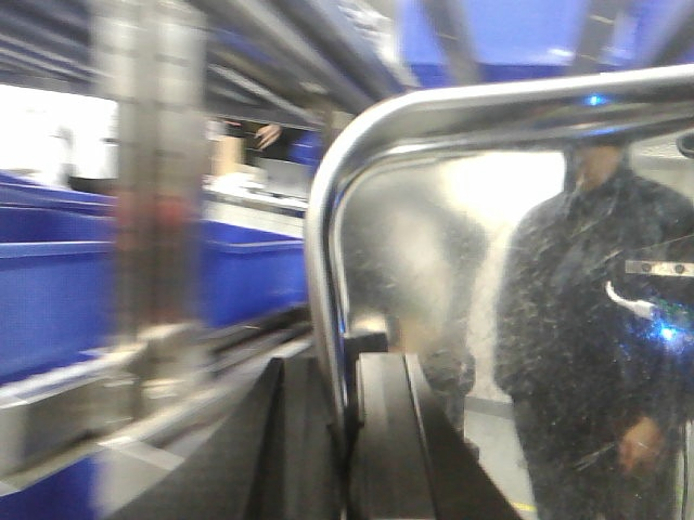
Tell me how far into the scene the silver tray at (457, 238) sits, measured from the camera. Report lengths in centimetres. Approximately 14.6 centimetres.
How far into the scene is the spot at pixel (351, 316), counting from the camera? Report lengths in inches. Estimated at 5.0 inches.
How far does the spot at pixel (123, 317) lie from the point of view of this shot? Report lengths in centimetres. Around 60.0 centimetres.
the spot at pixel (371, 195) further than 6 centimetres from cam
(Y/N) Y
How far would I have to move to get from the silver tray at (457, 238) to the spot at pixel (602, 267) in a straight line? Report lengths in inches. approx 1.7 inches
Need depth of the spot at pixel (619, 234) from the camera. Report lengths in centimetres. Depth: 15.5 centimetres.
